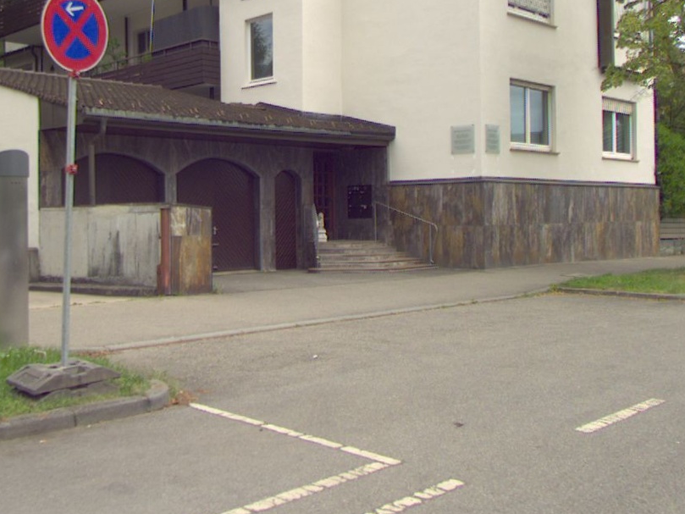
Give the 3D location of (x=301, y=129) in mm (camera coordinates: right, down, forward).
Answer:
(-898, -2661, 18195)

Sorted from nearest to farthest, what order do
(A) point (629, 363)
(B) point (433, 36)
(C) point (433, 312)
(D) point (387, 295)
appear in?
(A) point (629, 363) → (C) point (433, 312) → (D) point (387, 295) → (B) point (433, 36)

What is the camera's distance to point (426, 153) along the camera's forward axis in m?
20.4

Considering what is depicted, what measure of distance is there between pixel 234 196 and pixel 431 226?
4676 mm

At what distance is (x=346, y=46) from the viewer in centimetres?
2166

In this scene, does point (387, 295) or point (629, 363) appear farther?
point (387, 295)

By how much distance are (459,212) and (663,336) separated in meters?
9.00

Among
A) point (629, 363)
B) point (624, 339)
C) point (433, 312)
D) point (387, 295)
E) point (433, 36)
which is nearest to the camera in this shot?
point (629, 363)

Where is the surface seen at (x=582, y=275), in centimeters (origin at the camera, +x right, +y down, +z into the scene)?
(492, 34, 1874)

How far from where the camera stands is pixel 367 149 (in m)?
21.3

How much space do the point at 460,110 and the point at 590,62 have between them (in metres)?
5.37

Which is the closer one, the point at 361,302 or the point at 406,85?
the point at 361,302

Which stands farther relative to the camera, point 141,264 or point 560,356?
point 141,264

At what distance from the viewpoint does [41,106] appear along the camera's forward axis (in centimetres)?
1490

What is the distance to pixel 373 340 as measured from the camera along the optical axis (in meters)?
9.78

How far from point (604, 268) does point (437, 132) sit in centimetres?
485

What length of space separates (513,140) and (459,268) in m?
3.46

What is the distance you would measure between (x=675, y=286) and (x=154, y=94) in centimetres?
1126

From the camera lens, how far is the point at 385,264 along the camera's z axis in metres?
19.2

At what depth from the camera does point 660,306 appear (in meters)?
14.1

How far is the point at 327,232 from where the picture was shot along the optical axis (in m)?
20.4

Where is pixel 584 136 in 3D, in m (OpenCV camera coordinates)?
(6.14, -3.01, 23.00)

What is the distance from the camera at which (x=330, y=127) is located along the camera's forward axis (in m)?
19.1
